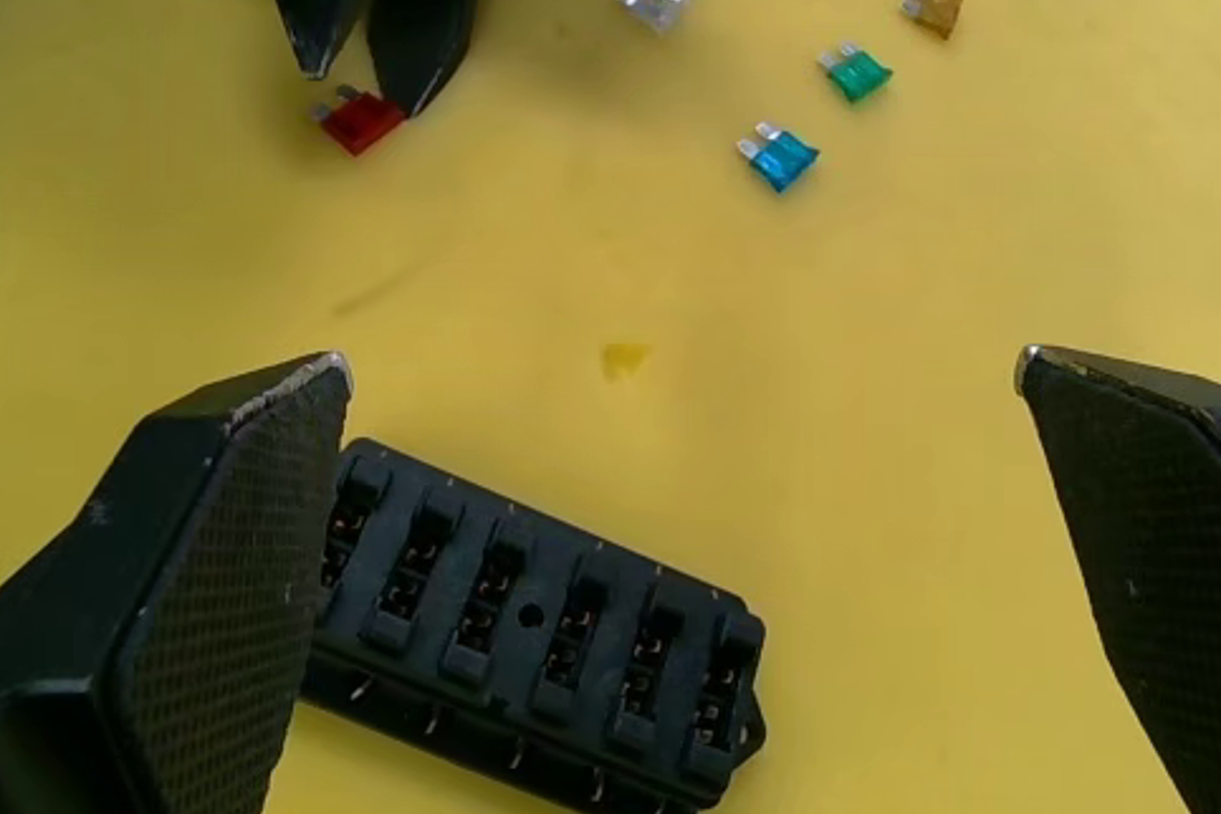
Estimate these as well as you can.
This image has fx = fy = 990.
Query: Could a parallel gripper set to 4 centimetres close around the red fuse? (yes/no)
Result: yes
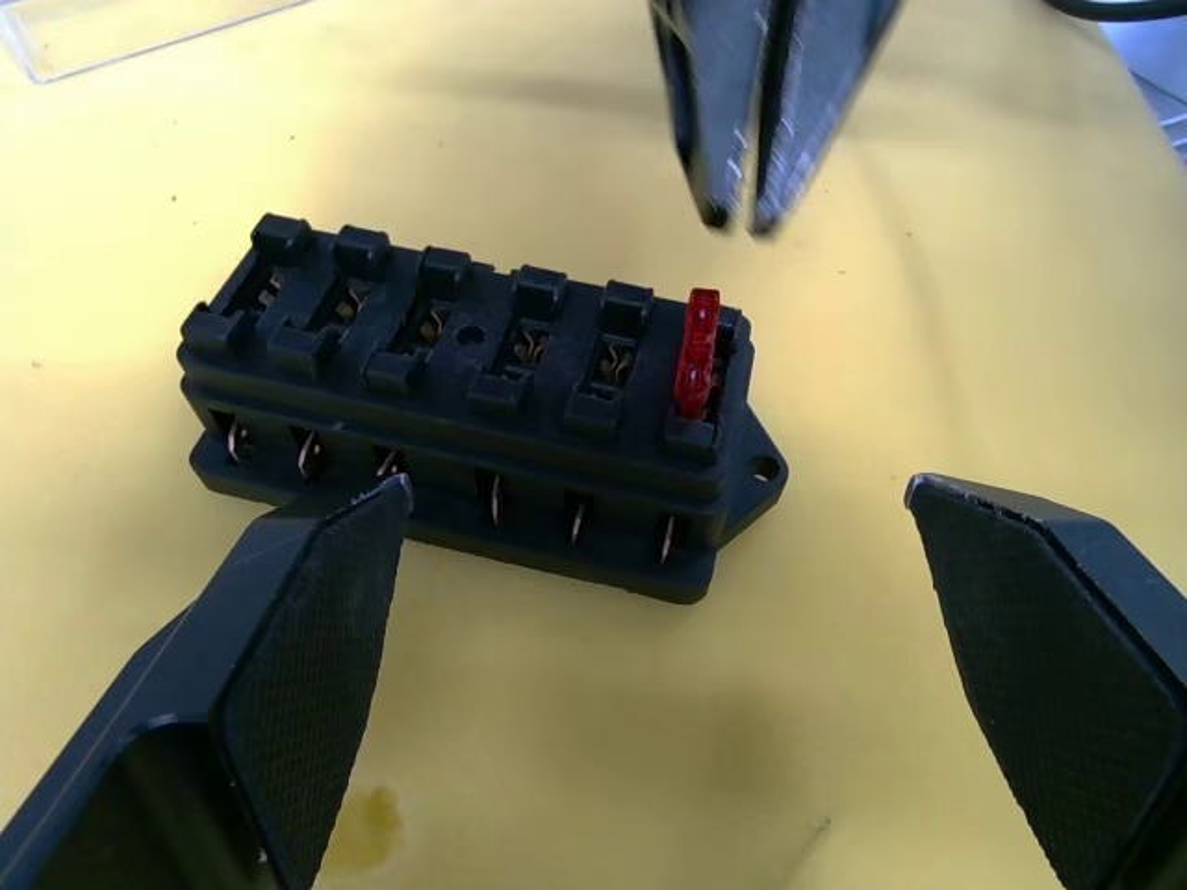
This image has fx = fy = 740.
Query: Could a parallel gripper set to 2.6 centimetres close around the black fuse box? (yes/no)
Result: no
